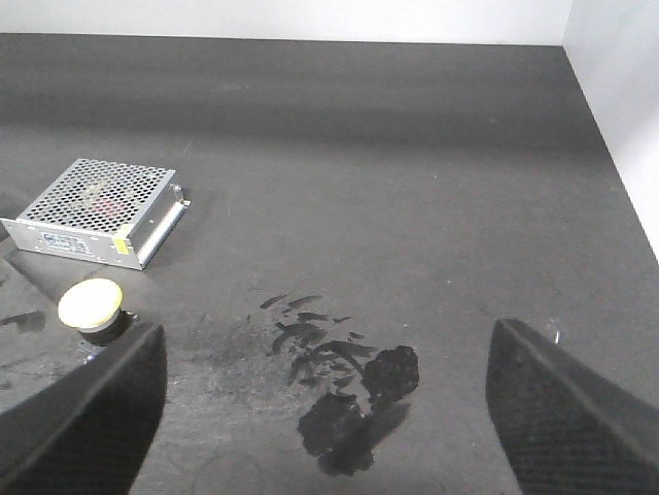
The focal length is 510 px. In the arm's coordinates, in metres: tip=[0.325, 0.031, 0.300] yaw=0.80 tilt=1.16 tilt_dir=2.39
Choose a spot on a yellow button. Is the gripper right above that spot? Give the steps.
Yellow button: pixel (93, 301)
Going straight down, the gripper lands: below the picture
Error right in the picture: about -0.157 m
Error up in the picture: about 0.140 m
Picture right, in the arm's axes = (cos(yaw), sin(yaw)) = (cos(0.80), sin(0.80)) = (0.697, 0.717)
Picture up, in the arm's axes = (-sin(yaw), cos(yaw)) = (-0.717, 0.697)
Move = error right * picture right + error up * picture up = -0.157 * (0.697, 0.717) + 0.140 * (-0.717, 0.697) = (-0.210, -0.015) m
Target = tip + move = (0.325, 0.031) + (-0.210, -0.015) = (0.115, 0.016) m
Distance to move = sqrt((-0.210)^2 + (-0.015)^2) = 0.211 m
Lined up (within 0.02 m)? 0.211 >= 0.02, so no
